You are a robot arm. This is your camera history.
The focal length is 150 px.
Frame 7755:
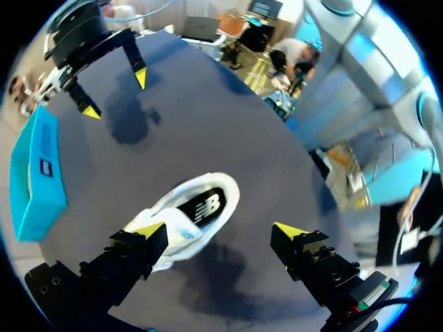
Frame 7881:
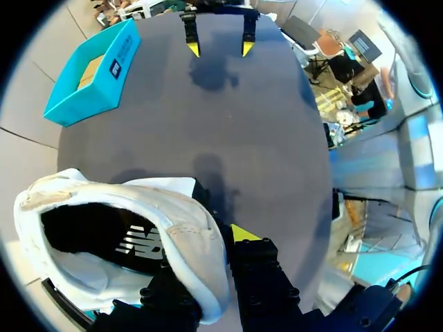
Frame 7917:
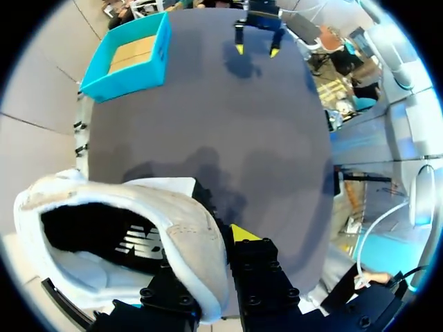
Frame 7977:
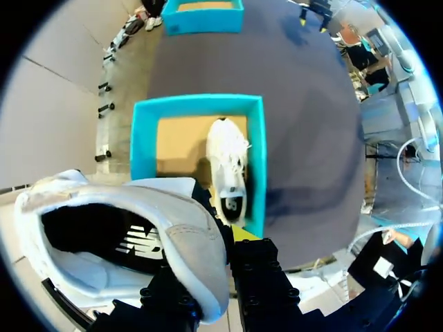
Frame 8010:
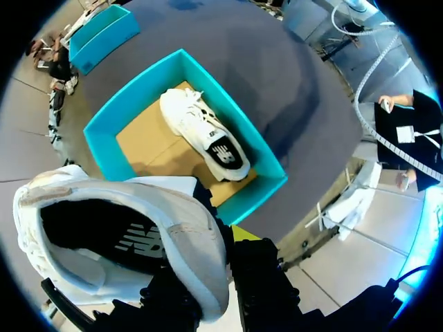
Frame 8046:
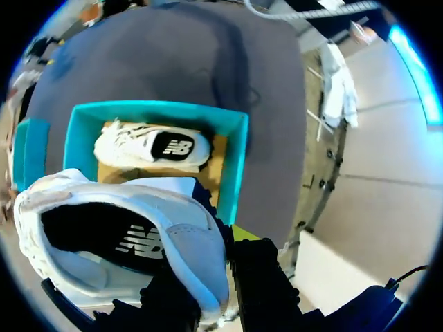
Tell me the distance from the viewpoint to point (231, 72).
35.0 centimetres.

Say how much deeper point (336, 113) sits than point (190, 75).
71.7 centimetres.

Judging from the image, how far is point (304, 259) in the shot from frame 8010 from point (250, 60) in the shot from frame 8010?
181.6 centimetres.

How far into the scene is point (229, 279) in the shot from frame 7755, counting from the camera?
25.3 centimetres.

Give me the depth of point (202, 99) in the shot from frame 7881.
35.3 centimetres.

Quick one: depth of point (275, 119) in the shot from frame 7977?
43.7 centimetres.

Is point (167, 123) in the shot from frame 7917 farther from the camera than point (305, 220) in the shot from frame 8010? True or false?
False.

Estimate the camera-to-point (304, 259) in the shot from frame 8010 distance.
121.9 centimetres.

